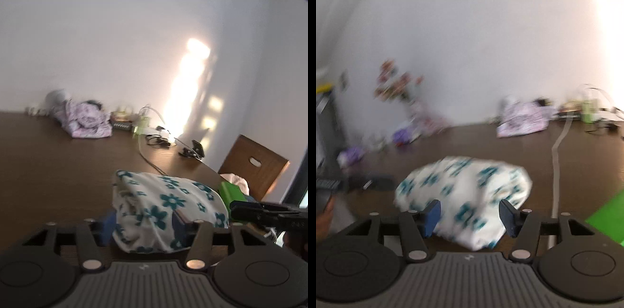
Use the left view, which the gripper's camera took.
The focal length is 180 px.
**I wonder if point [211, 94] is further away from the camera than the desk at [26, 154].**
Yes.

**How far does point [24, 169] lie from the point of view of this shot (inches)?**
Approx. 10.6 inches.

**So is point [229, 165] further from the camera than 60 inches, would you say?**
No.

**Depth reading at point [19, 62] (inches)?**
Approx. 21.1 inches.

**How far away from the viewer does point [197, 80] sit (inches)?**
Approx. 39.1 inches.

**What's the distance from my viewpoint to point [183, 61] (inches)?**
Approx. 35.6 inches.

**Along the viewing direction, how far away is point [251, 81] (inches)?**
Approx. 46.9 inches.

